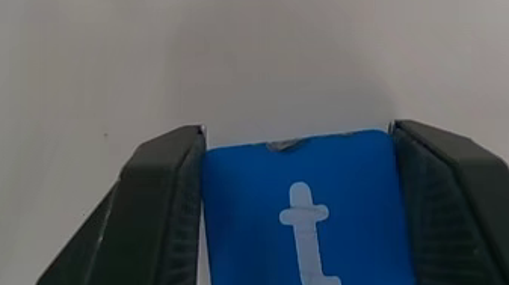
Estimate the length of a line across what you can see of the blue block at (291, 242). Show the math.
Real span ~ 3.1 cm
Endpoints: (209, 254), (405, 226)
Span in the image = sqrt((405 - 209)**2 + (254 - 226)**2) = 198 px
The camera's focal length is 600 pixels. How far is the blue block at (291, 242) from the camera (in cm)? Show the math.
Depth = focal length * real span / span in the image = 600 * 3.1 / 198 = 9.4 cm
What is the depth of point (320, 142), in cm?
9.6
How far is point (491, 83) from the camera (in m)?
0.11
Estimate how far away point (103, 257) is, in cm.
6.5
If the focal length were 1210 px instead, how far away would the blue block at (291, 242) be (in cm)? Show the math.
Depth = focal length * real span / span in the image = 1210 * 3.1 / 198 = 18.9 cm
